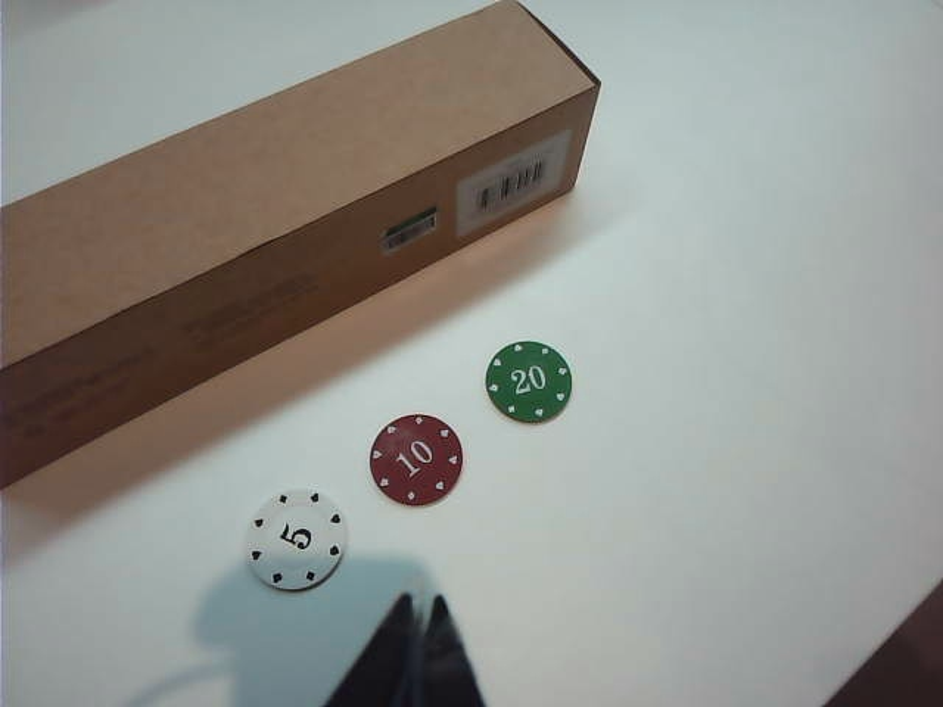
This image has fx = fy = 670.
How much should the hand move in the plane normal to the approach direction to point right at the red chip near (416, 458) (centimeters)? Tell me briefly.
Shift 2.1 cm left and 9.6 cm down.
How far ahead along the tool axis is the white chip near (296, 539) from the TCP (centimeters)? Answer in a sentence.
The approach depth from the fingertips to the white chip near (296, 539) is about 13.2 cm.
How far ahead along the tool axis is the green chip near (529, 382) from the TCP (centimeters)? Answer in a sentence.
The approach depth from the fingertips to the green chip near (529, 382) is about 19.2 cm.
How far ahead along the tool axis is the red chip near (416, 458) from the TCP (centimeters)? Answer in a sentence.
The approach depth from the fingertips to the red chip near (416, 458) is about 16.1 cm.
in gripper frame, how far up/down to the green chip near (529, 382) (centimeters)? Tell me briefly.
Move 7.6 cm down.
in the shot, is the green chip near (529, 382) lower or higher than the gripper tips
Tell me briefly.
The green chip near (529, 382) is higher in the shot.
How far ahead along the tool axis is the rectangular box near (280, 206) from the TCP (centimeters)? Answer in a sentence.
The approach depth from the fingertips to the rectangular box near (280, 206) is about 18.2 cm.
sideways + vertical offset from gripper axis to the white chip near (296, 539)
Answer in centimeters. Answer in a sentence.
It's 6.6 cm left and 11.4 cm down in the gripper's frame.
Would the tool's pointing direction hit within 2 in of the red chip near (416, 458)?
no
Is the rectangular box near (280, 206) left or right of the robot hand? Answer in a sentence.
Relative to the end effector, the rectangular box near (280, 206) falls on the left.
